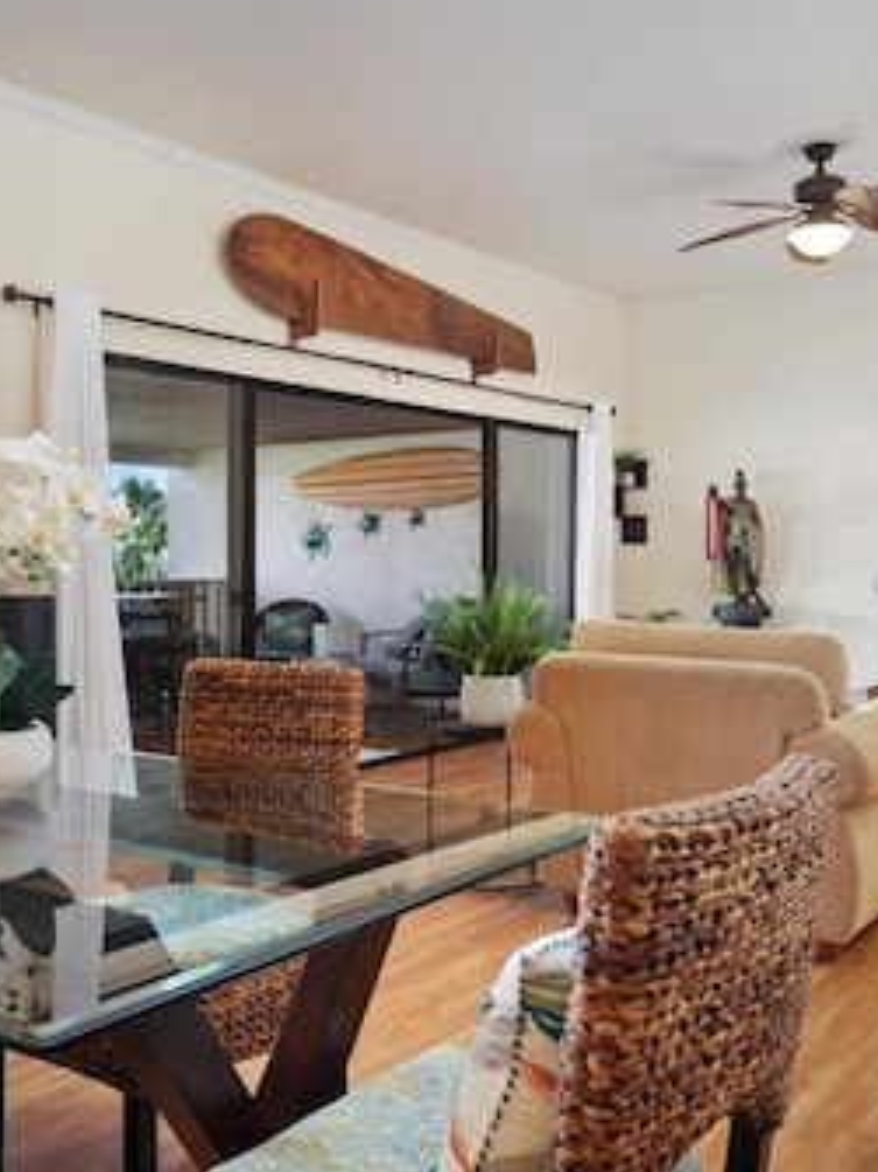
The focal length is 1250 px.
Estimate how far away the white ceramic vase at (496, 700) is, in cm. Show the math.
Endpoints: (458, 700), (525, 700)
Actual span ≈ 30.0 cm
Span in the image = 525 - 458 = 67 px
Depth = focal length * actual span / span in the image = 1250 * 30.0 / 67 = 559.7 cm
